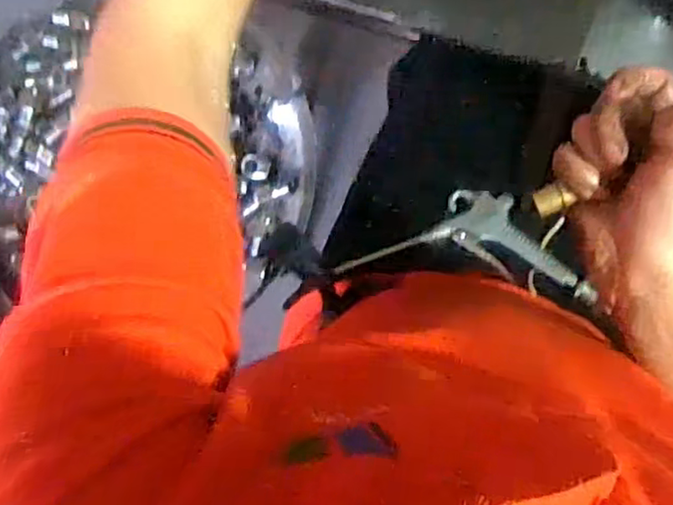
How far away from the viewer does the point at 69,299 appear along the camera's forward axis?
22.2 centimetres

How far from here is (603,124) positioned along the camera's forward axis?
0.336 metres

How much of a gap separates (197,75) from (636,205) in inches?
9.01

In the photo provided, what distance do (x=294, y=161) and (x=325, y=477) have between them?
49.0 centimetres

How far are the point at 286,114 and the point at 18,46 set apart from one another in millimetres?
306

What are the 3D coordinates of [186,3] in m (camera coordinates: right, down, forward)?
(-0.070, -0.117, 0.308)

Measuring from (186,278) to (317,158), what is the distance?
455 mm

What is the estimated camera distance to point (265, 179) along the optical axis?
0.681 meters

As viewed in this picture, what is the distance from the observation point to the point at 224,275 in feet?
0.878

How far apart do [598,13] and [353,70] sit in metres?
0.285

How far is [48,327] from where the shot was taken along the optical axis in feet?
0.704

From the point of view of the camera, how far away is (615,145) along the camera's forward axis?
33.5cm

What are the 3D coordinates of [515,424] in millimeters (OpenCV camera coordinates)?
(79, 76, 291)

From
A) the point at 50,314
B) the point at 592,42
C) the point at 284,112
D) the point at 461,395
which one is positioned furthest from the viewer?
the point at 284,112

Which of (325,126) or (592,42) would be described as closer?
(592,42)

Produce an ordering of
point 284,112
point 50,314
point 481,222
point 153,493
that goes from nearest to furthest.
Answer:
point 153,493, point 50,314, point 481,222, point 284,112

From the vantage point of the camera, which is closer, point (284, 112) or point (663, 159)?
point (663, 159)

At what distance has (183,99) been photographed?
301 mm

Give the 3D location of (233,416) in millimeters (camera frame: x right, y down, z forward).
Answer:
(-36, 57, 229)

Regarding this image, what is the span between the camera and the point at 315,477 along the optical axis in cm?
22.7

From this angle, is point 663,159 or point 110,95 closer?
point 110,95

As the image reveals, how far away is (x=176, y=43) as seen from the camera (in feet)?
0.996

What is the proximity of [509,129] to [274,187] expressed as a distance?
0.792 feet
